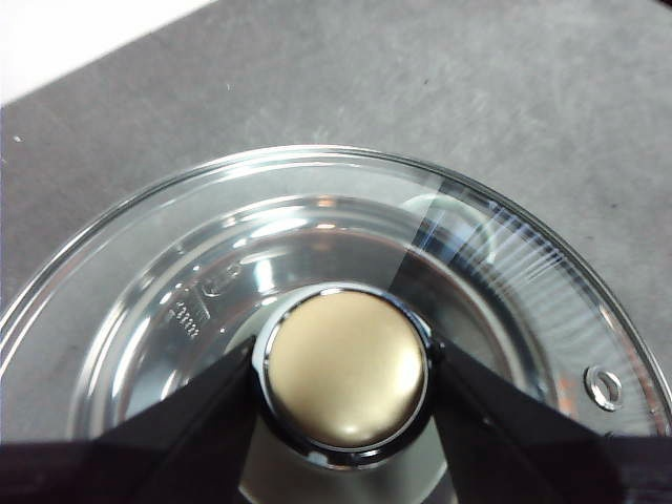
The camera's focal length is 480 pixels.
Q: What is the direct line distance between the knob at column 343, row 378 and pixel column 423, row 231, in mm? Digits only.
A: 129
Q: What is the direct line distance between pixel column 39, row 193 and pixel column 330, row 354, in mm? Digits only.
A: 458
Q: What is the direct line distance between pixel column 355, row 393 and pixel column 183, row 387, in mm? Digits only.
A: 35
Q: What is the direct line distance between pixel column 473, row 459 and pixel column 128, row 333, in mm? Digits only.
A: 145
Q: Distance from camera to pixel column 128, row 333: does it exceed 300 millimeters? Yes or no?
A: No.
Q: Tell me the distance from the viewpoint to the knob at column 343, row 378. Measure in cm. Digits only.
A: 10.1
